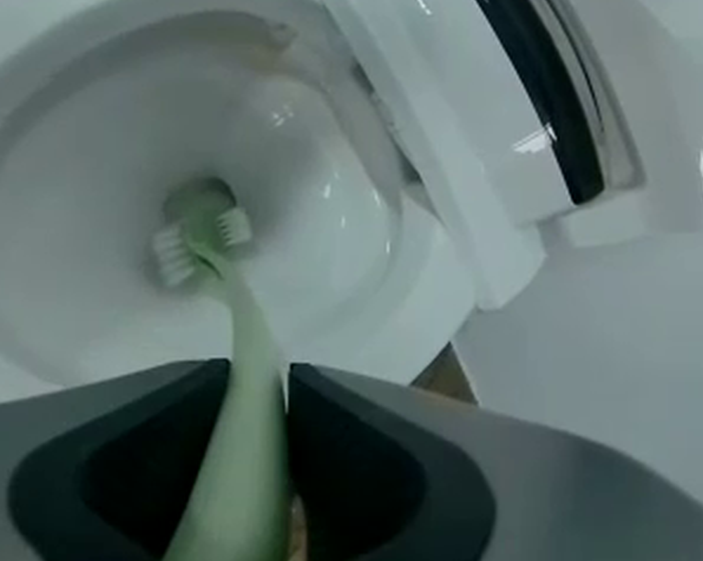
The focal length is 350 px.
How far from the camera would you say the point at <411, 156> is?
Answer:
~29.6 centimetres
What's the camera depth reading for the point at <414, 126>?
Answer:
~27.8 centimetres
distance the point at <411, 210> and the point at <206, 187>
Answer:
~23.6 centimetres
